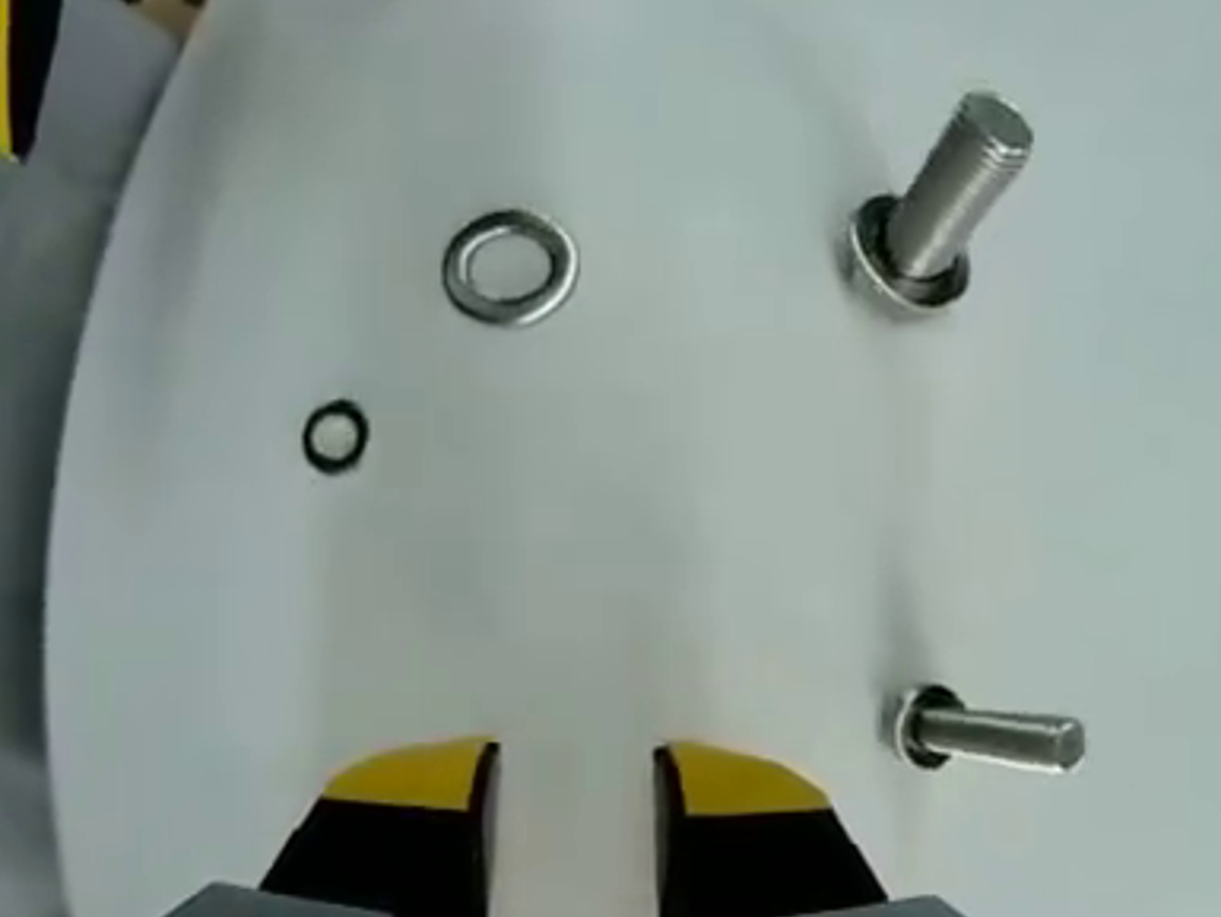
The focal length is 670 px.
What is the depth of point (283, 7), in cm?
21.8
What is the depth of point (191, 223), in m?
0.18
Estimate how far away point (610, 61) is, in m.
0.19
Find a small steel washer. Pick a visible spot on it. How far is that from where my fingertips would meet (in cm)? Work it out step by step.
Where the fingertips would meet: at (570, 760), depth ≈ 12.5 cm
Small steel washer: at (509, 223), depth ≈ 17.4 cm
Ahead = object depth - fingertip depth = 17.4 - 12.5 = 4.9 cm
Right of the fingertips ≈ -1.5 cm
Down from the fingertips ≈ -12.4 cm
Total distance = sqrt(ahead^2 + right^2 + down^2) = sqrt(4.9^2 + (-1.5)^2 + (-12.4)^2) = 13.4 cm
